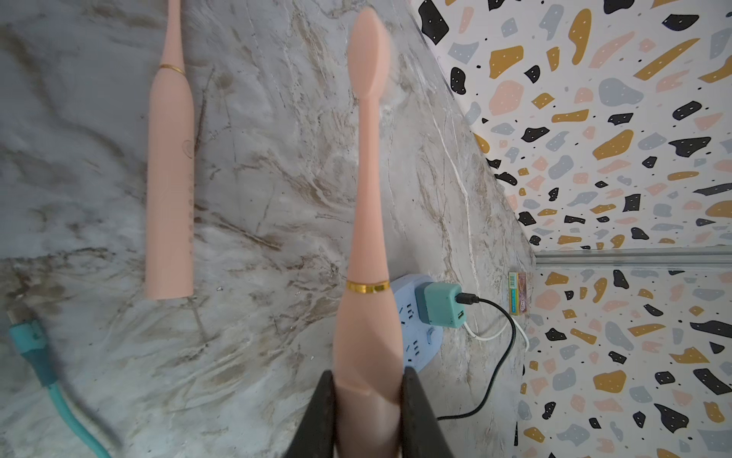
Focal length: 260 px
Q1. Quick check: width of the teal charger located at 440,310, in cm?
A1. roughly 4.7 cm

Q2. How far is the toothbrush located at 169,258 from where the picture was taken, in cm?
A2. Depth: 15.4 cm.

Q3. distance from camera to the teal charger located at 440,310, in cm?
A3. About 27.4 cm from the camera.

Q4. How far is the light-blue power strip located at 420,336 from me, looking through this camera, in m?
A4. Its depth is about 0.301 m.

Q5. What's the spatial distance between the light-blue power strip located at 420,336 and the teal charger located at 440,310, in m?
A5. Straight line: 0.047 m.

